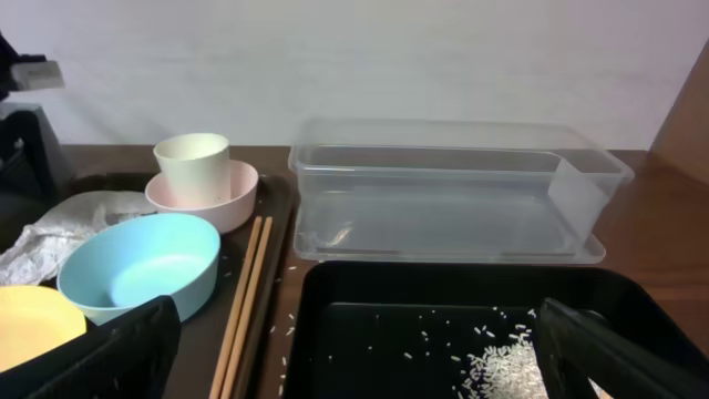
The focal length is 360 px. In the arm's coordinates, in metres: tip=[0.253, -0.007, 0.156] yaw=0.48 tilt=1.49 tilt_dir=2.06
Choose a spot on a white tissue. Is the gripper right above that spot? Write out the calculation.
White tissue: pixel (96, 210)
Going straight down, the gripper lands: below the picture
Error right in the picture ≈ -0.279 m
Error up in the picture ≈ 0.260 m
Picture right, in the arm's axes = (cos(yaw), sin(yaw)) = (cos(0.48), sin(0.48)) = (0.887, 0.462)
Picture up, in the arm's axes = (-sin(yaw), cos(yaw)) = (-0.462, 0.887)
Move = error right · picture right + error up · picture up = -0.279 · (0.887, 0.462) + 0.260 · (-0.462, 0.887) = (-0.368, 0.102) m
Goal = tip + move = (0.253, -0.007) + (-0.368, 0.102) = (-0.115, 0.095) m
Length of the move = √((-0.368)² + 0.102²) = 0.382 m
Lined up (within 0.02 m)? 0.382 ≥ 0.02, so no
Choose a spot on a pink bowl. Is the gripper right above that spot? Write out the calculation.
Pink bowl: pixel (227, 215)
Going straight down, the gripper lands: below the picture
Error right in the picture ≈ -0.136 m
Error up in the picture ≈ 0.256 m
Picture right, in the arm's axes = (cos(yaw), sin(yaw)) = (cos(0.48), sin(0.48)) = (0.887, 0.462)
Picture up, in the arm's axes = (-sin(yaw), cos(yaw)) = (-0.462, 0.887)
Move = error right · picture right + error up · picture up = -0.136 · (0.887, 0.462) + 0.256 · (-0.462, 0.887) = (-0.239, 0.164) m
Goal = tip + move = (0.253, -0.007) + (-0.239, 0.164) = (0.014, 0.157) m
Length of the move = √((-0.239)² + 0.164²) = 0.290 m
Lined up (within 0.02 m)? 0.290 ≥ 0.02, so no
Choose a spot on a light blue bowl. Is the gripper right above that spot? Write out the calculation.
Light blue bowl: pixel (149, 258)
Going straight down, the gripper lands: below the picture
Error right in the picture ≈ -0.198 m
Error up in the picture ≈ 0.202 m
Picture right, in the arm's axes = (cos(yaw), sin(yaw)) = (cos(0.48), sin(0.48)) = (0.887, 0.462)
Picture up, in the arm's axes = (-sin(yaw), cos(yaw)) = (-0.462, 0.887)
Move = error right · picture right + error up · picture up = -0.198 · (0.887, 0.462) + 0.202 · (-0.462, 0.887) = (-0.269, 0.088) m
Goal = tip + move = (0.253, -0.007) + (-0.269, 0.088) = (-0.016, 0.081) m
Length of the move = √((-0.269)² + 0.088²) = 0.283 m
Lined up (within 0.02 m)? 0.283 ≥ 0.02, so no
